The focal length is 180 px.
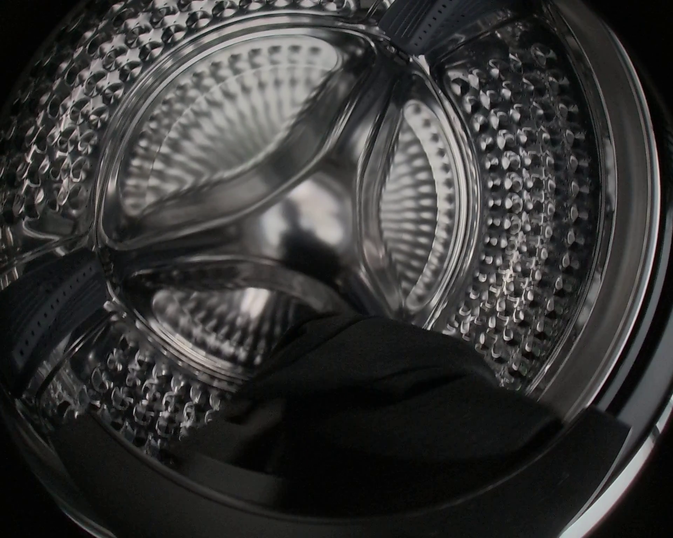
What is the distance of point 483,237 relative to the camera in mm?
221

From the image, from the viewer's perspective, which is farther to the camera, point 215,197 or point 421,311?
point 421,311

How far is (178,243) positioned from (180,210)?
0.032 metres

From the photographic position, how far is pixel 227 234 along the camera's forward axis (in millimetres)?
145

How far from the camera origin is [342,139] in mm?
137

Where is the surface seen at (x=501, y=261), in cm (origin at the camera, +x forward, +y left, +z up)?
(19.6, -22.7, 1.0)

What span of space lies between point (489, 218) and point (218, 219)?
0.332m

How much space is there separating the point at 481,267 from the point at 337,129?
0.258 metres

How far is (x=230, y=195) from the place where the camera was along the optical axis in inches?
5.26

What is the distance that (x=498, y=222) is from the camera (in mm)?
199

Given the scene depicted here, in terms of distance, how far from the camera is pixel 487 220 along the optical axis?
8.32 inches

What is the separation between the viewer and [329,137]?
134 mm

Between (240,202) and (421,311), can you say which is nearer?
(240,202)

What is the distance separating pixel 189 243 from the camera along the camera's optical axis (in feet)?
0.453

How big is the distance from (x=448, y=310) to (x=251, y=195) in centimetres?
30.0

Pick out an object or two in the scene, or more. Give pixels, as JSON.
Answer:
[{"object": "black garment", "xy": [393, 414]}]

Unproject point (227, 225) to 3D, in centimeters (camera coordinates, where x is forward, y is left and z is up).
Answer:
(14.2, 9.5, 3.8)
